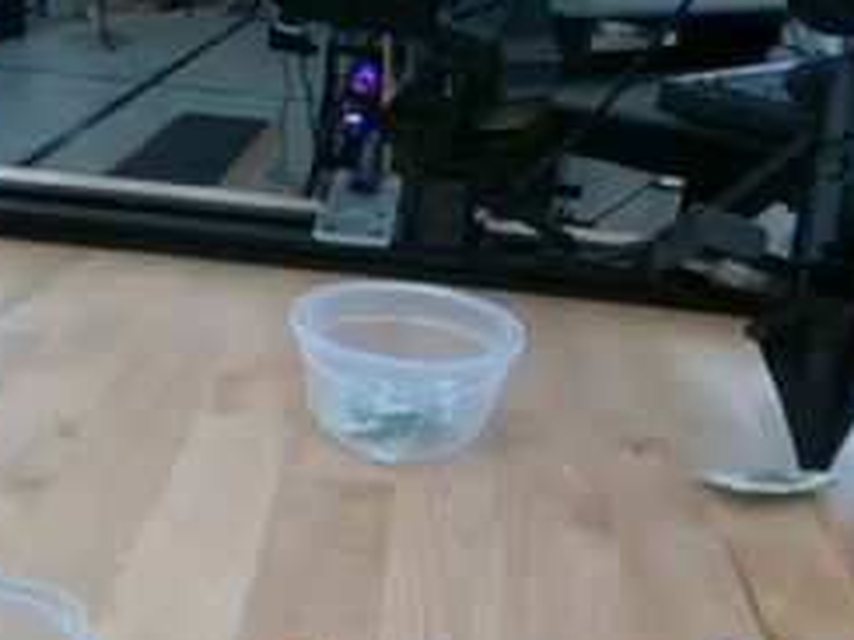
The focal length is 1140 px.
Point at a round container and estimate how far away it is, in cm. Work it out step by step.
Pixel: (414, 396)
Opposite edges: (309, 374), (505, 374)
Size in pixels = 505 - 309 = 196 px
True size: about 8.8 cm
Distance from the camera = focal length * true size / size in pixels = 1140 * 8.8 / 196 = 51.2 cm
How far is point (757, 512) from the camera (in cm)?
50.5
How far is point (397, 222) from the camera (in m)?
0.76
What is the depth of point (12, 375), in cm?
55.8
